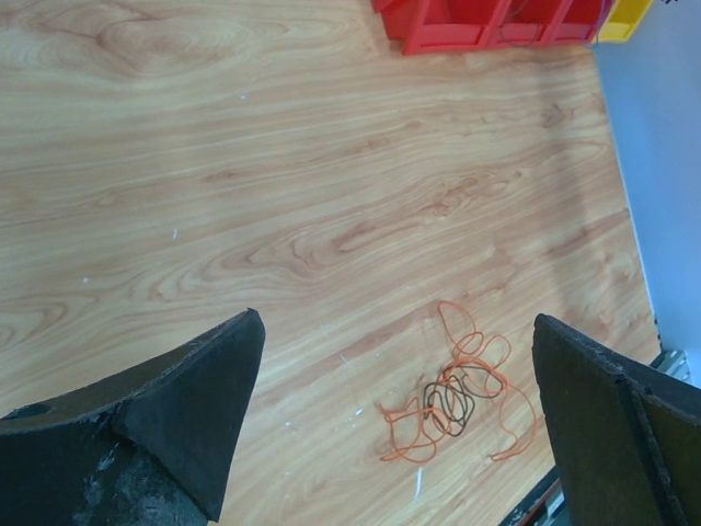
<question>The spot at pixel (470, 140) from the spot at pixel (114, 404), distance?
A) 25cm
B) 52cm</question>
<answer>B</answer>
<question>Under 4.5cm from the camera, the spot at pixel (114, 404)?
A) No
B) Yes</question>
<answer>A</answer>
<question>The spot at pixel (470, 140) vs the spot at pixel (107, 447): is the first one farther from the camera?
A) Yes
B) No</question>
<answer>A</answer>
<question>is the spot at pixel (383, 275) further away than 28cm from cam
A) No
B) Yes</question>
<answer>B</answer>
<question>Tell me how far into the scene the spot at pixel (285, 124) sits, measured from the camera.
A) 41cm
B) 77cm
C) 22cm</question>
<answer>A</answer>
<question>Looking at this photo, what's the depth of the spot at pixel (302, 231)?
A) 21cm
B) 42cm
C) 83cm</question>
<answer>B</answer>
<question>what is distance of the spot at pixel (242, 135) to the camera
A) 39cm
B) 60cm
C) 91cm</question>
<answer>A</answer>
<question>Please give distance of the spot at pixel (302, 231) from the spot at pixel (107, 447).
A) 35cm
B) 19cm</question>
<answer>A</answer>
